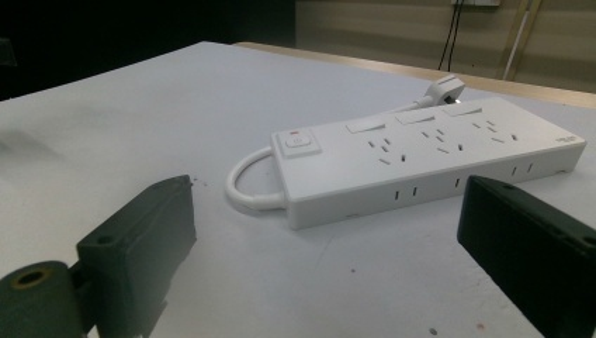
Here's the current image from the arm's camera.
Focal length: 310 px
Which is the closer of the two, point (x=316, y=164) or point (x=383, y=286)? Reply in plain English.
Of point (x=383, y=286) and point (x=316, y=164), the one nearer the lens is point (x=383, y=286).
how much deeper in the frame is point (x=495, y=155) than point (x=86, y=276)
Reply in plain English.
In this image, point (x=495, y=155) is behind point (x=86, y=276) by roughly 5.6 in.
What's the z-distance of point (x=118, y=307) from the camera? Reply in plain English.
Measured from the camera, point (x=118, y=307) is 2.5 in away.
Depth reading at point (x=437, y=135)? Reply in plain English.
The estimated depth of point (x=437, y=135) from the camera is 8.9 in.
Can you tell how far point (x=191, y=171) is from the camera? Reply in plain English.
From the viewpoint of this photo, point (x=191, y=171) is 10.0 in away.
